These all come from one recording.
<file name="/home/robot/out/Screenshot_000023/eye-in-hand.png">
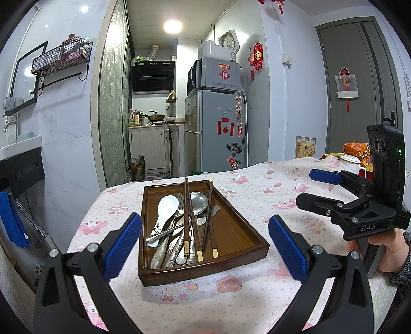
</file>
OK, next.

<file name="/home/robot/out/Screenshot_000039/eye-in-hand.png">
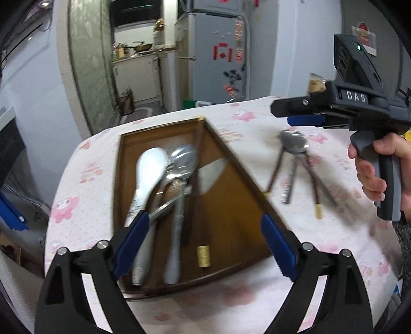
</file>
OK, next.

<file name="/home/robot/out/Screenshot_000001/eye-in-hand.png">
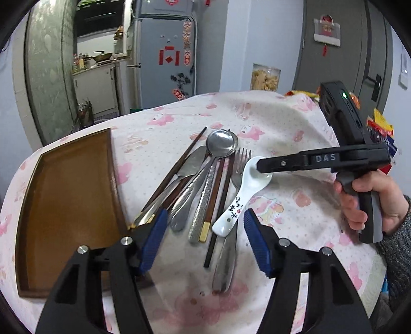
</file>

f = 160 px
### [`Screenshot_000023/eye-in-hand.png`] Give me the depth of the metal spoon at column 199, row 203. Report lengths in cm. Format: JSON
{"estimate_cm": 31.6}

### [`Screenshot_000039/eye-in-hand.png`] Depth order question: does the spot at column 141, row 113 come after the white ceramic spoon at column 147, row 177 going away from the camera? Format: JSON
{"estimate": true}

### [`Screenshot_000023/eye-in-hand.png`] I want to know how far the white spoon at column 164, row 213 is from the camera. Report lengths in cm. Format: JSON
{"estimate_cm": 29.0}

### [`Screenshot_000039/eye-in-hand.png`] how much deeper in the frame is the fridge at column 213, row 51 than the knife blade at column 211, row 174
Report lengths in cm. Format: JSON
{"estimate_cm": 55.5}

